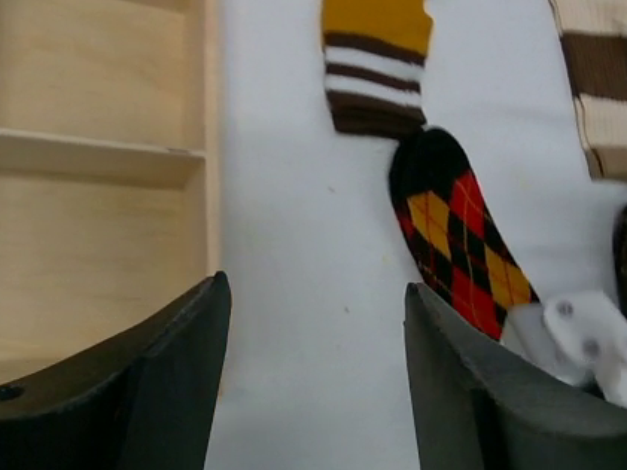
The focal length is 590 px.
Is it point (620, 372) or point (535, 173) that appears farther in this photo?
point (535, 173)

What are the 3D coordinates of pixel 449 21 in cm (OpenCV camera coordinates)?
(10.5, -16.6, 44.4)

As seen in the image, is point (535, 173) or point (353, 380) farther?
point (535, 173)

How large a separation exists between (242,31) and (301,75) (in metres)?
0.046

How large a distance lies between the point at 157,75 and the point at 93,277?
120 millimetres

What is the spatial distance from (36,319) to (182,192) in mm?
95

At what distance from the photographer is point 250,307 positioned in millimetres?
325

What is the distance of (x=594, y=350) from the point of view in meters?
0.210

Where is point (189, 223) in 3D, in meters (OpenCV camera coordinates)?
(-0.064, -0.006, 0.305)

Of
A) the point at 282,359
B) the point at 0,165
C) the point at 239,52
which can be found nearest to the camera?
the point at 0,165

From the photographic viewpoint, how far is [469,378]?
8.6 centimetres

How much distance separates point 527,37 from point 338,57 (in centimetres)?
19.8

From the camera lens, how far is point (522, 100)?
18.07 inches

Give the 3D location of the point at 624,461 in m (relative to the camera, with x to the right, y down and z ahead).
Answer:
(0.024, 0.017, 0.044)

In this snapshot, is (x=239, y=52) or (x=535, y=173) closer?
(x=239, y=52)

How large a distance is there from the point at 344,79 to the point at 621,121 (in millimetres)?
277

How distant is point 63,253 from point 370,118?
203mm

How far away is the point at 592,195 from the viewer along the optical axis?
46.8 centimetres

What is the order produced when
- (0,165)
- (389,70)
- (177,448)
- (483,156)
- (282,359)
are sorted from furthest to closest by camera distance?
(483,156) > (389,70) > (282,359) > (0,165) > (177,448)

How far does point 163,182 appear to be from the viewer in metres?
0.309

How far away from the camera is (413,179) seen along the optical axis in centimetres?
37.9

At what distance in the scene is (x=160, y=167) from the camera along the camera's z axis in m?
0.292

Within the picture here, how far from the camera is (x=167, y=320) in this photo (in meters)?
0.112
